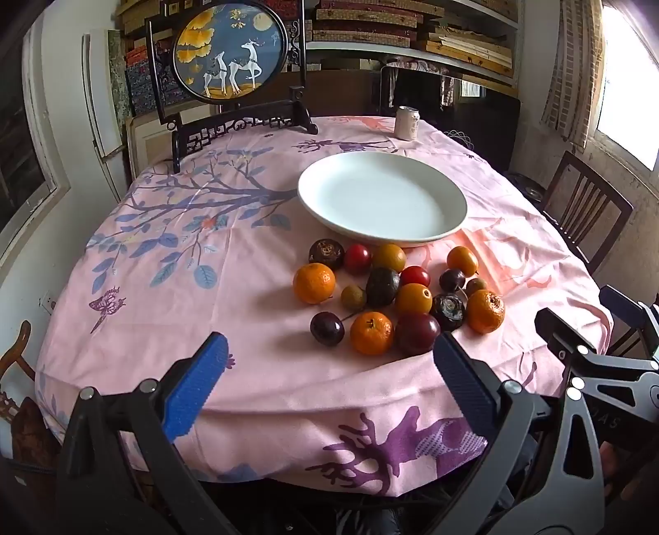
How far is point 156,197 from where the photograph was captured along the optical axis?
416mm

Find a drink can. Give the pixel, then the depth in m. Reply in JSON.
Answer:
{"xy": [407, 122], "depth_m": 0.577}

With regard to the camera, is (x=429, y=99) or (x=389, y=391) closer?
(x=389, y=391)

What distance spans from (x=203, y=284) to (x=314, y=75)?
1268mm

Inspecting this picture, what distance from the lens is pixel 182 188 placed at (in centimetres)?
43.2

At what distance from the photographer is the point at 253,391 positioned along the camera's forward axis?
7.10 inches

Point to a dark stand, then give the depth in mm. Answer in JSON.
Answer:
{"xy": [231, 54], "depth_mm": 428}

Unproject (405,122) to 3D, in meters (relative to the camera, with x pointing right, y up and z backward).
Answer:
(0.203, 0.368, -0.576)

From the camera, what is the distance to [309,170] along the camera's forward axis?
1.266 ft

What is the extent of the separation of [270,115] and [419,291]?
62.4 cm

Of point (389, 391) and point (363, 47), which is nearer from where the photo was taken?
point (389, 391)

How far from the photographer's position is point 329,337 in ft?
0.667

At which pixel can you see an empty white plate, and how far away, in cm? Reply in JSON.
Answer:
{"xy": [383, 198], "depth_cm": 37.8}

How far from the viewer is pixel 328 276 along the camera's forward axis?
0.237m

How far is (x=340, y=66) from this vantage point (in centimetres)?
112.5

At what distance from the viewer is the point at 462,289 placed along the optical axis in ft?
0.833

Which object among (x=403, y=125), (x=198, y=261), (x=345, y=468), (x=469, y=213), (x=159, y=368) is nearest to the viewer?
(x=345, y=468)

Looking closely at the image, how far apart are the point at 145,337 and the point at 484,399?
0.285 meters

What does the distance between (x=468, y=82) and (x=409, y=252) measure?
1438mm

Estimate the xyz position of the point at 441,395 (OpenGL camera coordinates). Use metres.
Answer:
(0.092, -0.109, -0.171)
